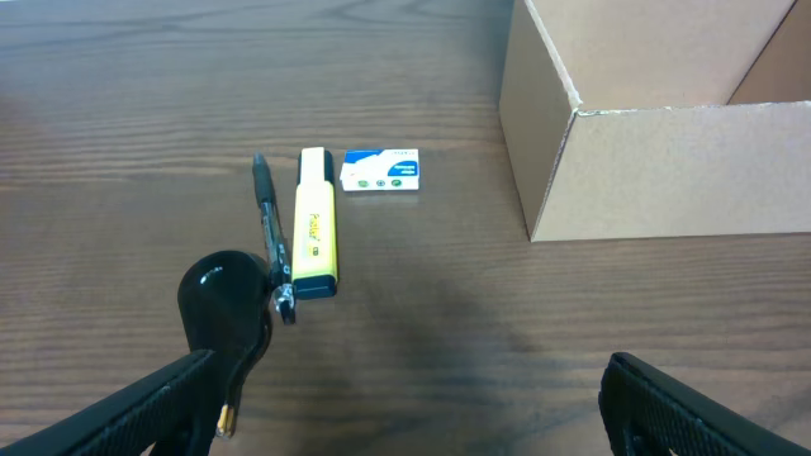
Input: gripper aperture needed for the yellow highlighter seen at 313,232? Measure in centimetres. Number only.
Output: 2.5
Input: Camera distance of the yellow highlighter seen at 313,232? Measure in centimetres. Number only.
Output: 24.8
